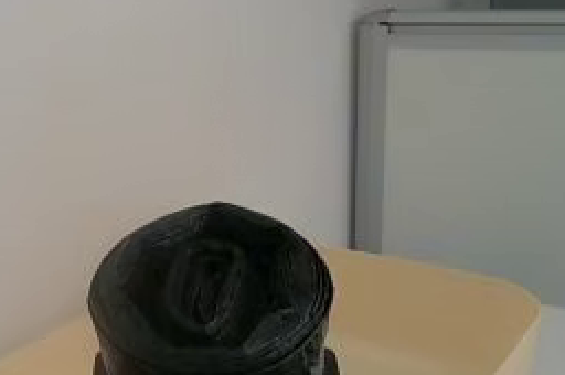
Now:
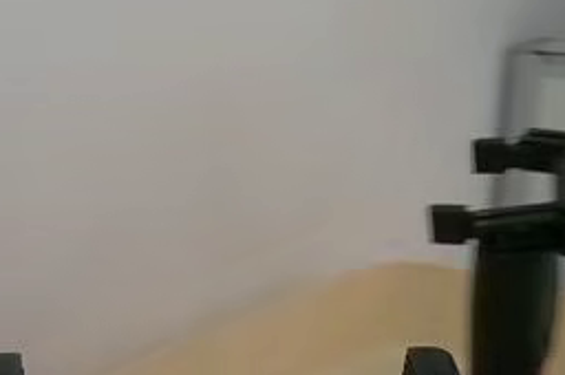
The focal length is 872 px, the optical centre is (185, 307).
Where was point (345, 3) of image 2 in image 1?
out of view
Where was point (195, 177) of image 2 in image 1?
[36, 167]
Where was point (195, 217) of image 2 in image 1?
[39, 208]
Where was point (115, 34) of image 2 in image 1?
out of view
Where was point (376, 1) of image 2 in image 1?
out of view
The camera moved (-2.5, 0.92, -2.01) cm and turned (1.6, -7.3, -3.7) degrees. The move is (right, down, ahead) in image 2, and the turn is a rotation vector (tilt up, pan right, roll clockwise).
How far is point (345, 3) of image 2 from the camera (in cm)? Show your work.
Match in image 1: out of view, so can't triangulate
Depth by eye ≈ 61.5 cm
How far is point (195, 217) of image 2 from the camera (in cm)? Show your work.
Match in image 1: (39, 208)
Lens distortion: small
Without the rotation = (39, 208) rotated by (-1.6, 7.3, 3.7) degrees = (157, 228)
Shift in x = 157 − 195 = -38 px
Pixels from centre = 157 − 185 = -28 px
Depth = (focal length × move right − pixels from centre × move ahead) / shift = (872 × (-2.5) − (-28) × (-2.01)) / (-38) = (-2180 − 56.28) / (-38) = -2236.28 / (-38) = 58.8 cm
